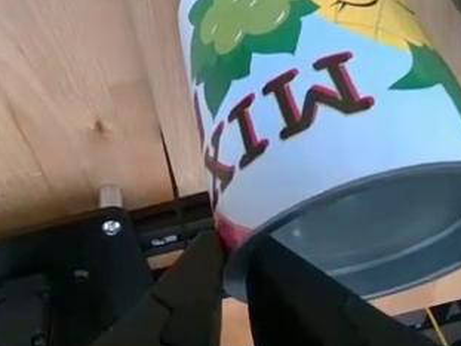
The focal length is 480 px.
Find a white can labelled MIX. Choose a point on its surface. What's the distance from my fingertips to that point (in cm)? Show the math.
Where the fingertips would meet: pixel (230, 251), depth ≈ 10.9 cm
White can labelled MIX: pixel (304, 80), depth ≈ 9.9 cm
Forward = object depth - fingertip depth = 9.9 - 10.9 = -1.0 cm
Right of the fingertips ≈ 1.4 cm
Down from the fingertips ≈ -3.7 cm
Distance = sqrt(forward^2 + right^2 + down^2) = sqrt((-1.0)^2 + 1.4^2 + (-3.7)^2) = 4.1 cm
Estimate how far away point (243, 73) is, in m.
0.109
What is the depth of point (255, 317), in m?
0.093
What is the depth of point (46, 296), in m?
0.232
